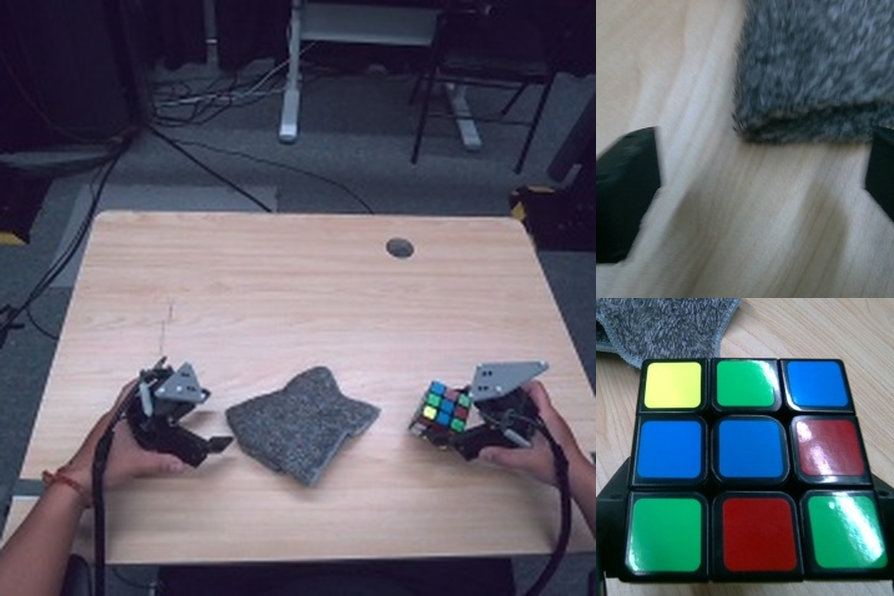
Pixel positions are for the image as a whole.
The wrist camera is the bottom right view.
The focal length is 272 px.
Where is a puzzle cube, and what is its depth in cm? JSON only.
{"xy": [749, 464], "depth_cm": 7.0}
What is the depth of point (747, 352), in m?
0.193
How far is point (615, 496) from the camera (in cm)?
7.1
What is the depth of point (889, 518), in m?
0.071
